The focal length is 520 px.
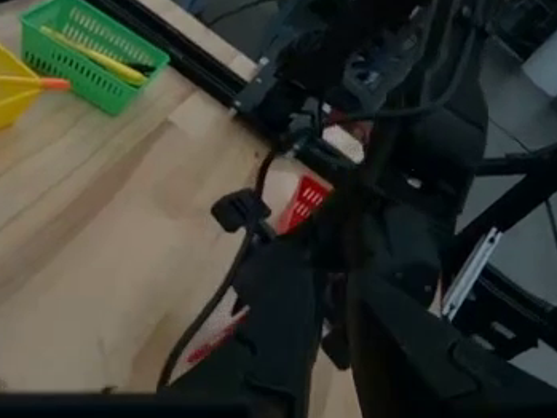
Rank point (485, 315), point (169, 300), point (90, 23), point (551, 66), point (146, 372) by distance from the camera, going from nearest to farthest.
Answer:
1. point (146, 372)
2. point (169, 300)
3. point (90, 23)
4. point (485, 315)
5. point (551, 66)

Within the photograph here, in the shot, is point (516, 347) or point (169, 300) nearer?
point (169, 300)

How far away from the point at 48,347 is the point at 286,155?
470 millimetres

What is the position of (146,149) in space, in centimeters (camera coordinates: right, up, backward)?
(-15.9, 7.2, -62.4)

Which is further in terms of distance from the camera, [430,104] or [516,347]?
[516,347]

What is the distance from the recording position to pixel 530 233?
349.8 centimetres

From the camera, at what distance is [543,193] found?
0.722 meters

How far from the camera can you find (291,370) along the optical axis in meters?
0.065

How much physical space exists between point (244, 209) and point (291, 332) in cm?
39.1

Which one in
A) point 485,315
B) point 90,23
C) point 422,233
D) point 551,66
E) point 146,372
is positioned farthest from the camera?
point 551,66

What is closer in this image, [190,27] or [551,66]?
[190,27]

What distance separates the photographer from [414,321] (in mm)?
79

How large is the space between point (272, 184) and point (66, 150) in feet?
0.915

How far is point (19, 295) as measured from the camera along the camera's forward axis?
1.390ft

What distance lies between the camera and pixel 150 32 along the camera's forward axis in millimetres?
779

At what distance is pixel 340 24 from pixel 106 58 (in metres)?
0.287

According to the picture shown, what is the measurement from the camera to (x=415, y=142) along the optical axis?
35.2 centimetres

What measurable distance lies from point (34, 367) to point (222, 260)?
230 mm

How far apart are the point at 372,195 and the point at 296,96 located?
0.442m

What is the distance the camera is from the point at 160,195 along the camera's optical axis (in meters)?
0.588

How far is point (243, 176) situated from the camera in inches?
27.53

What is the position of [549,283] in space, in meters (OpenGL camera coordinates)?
(1.674, -0.458, -3.149)

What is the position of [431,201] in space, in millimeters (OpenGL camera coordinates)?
(111, 5, -372)
